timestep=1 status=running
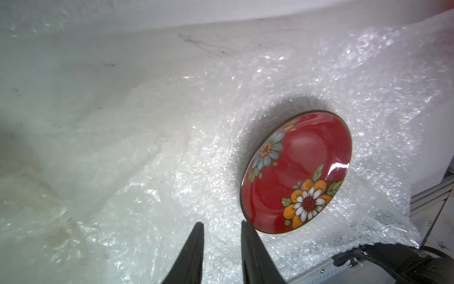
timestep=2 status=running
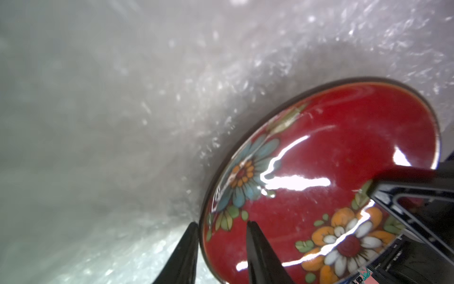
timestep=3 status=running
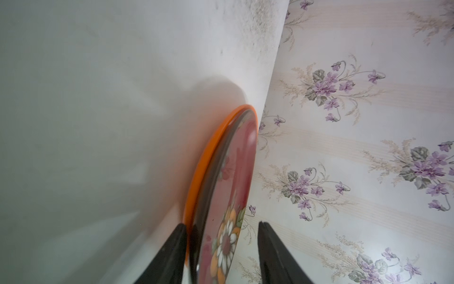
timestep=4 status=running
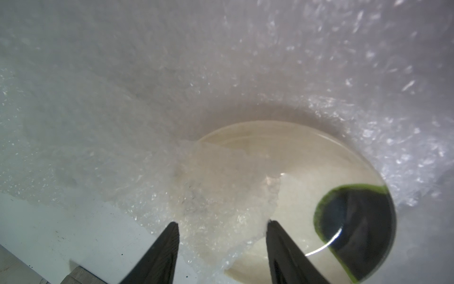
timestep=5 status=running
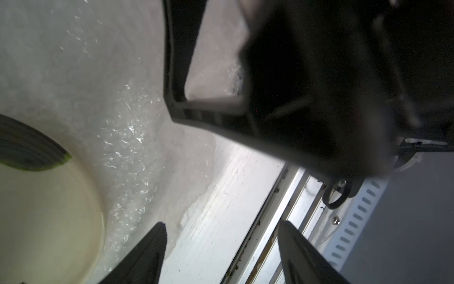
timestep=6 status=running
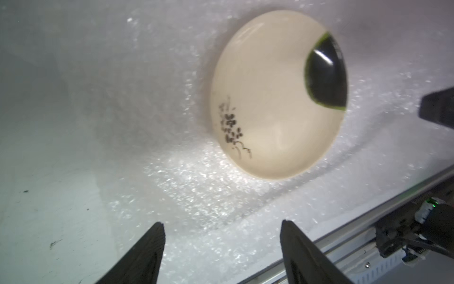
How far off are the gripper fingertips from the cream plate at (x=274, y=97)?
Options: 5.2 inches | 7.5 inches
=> 5.2 inches
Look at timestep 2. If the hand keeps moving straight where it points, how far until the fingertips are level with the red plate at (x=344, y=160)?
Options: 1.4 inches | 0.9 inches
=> 1.4 inches
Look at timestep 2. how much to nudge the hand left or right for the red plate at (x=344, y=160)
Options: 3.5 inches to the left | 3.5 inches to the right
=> 3.5 inches to the right
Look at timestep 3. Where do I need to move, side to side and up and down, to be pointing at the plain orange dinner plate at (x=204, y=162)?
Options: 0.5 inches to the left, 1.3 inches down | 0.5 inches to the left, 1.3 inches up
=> 0.5 inches to the left, 1.3 inches up
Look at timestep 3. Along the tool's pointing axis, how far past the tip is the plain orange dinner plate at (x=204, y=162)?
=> 0.8 inches
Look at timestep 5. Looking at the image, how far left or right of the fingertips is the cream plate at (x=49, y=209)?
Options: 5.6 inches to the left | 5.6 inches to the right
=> 5.6 inches to the left
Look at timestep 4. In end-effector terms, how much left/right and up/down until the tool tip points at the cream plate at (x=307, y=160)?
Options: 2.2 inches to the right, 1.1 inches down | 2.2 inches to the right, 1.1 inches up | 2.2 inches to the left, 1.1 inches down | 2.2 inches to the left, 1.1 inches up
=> 2.2 inches to the right, 1.1 inches up
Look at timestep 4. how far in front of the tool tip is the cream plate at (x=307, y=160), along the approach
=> 1.1 inches
